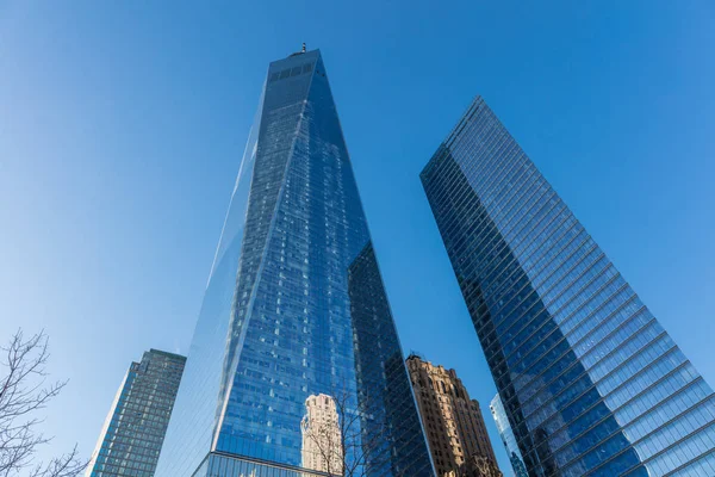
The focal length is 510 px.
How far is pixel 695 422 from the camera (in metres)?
74.1

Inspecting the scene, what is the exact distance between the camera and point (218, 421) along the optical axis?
7500cm

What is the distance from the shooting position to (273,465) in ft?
240

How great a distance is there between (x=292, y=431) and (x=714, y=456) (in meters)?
59.9

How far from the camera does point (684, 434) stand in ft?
244

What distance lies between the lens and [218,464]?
226 ft

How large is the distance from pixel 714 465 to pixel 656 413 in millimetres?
10861

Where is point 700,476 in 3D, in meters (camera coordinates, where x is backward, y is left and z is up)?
(-70.00, -47.02, -32.63)

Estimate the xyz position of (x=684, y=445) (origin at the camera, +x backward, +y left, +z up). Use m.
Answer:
(-73.75, -47.30, -29.90)

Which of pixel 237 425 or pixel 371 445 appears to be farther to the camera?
pixel 237 425

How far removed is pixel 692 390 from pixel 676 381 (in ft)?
8.44

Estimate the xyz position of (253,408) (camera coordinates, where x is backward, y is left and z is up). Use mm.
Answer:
(-79000, 16152, -26304)

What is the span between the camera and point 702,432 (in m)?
72.9

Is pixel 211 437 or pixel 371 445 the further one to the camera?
pixel 211 437

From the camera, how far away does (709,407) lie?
74.0m

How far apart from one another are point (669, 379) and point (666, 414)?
17.6 ft

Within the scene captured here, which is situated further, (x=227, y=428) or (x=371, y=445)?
(x=227, y=428)

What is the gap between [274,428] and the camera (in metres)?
78.4

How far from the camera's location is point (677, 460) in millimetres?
73500

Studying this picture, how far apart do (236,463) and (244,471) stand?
180 cm

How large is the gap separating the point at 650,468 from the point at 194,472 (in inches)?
2651
